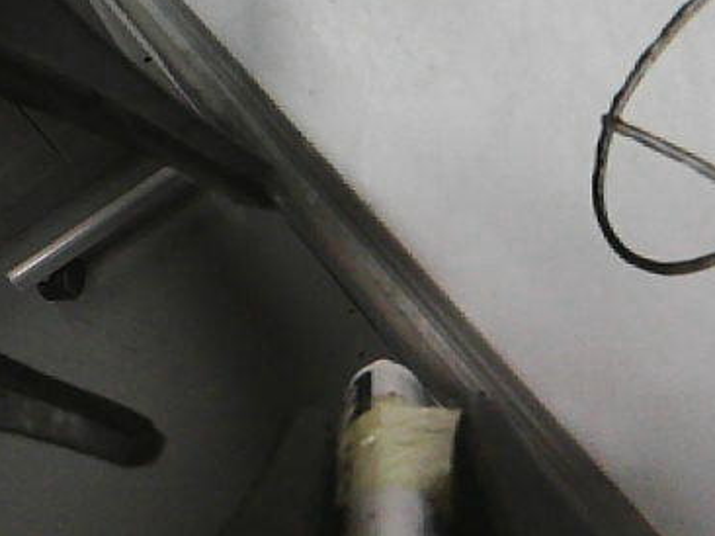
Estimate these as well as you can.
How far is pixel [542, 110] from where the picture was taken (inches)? 8.6
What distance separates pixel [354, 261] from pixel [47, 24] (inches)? 4.6
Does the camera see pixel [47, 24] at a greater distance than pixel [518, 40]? No.
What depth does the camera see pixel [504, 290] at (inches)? 9.1
